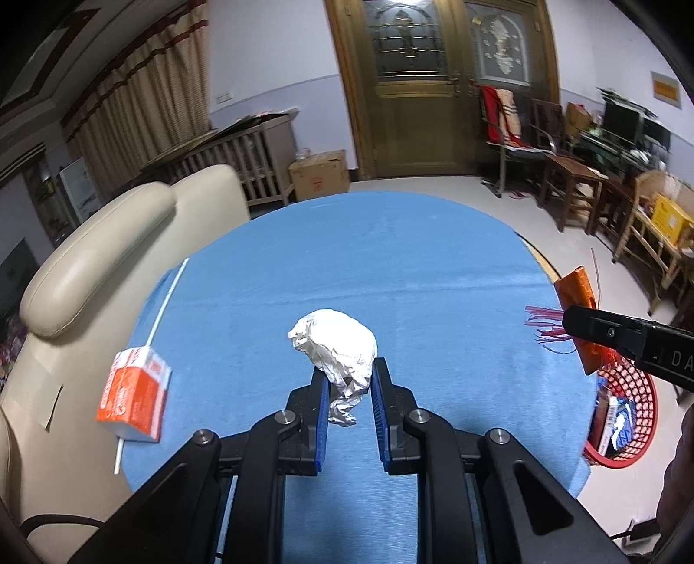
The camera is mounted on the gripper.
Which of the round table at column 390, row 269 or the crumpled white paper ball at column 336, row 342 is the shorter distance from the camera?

The crumpled white paper ball.

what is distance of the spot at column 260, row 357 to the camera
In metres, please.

0.375 metres.

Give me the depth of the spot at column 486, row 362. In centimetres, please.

30.3 centimetres.

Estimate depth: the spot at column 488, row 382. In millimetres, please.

283 millimetres.

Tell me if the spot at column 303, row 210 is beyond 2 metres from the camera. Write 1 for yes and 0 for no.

0

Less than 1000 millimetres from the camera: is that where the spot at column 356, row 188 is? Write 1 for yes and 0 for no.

0

